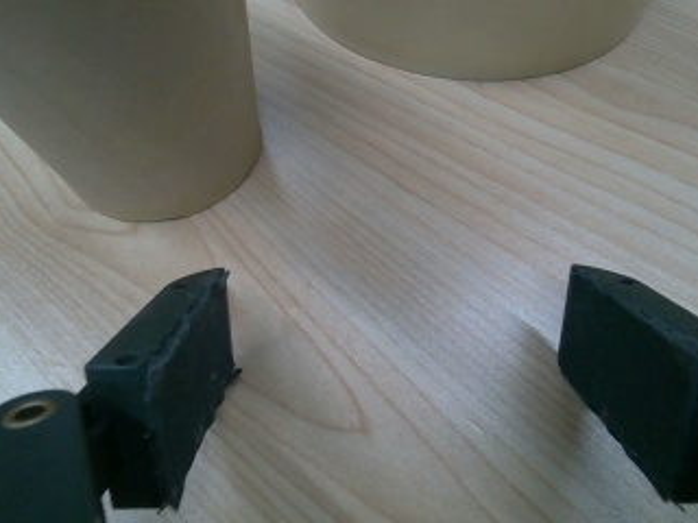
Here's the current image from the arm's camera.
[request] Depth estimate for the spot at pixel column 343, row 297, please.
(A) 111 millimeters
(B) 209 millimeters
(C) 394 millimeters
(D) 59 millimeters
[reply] (A) 111 millimeters
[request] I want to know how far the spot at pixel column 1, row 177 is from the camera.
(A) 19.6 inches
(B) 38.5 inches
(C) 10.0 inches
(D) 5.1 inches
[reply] (D) 5.1 inches
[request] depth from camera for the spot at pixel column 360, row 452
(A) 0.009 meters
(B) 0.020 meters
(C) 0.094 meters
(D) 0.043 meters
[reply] (C) 0.094 meters
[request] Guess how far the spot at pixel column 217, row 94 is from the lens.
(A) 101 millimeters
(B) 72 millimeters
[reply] (A) 101 millimeters
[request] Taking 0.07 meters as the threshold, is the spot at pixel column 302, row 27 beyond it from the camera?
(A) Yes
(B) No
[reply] (A) Yes
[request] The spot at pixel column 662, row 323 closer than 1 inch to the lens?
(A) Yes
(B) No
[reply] (B) No
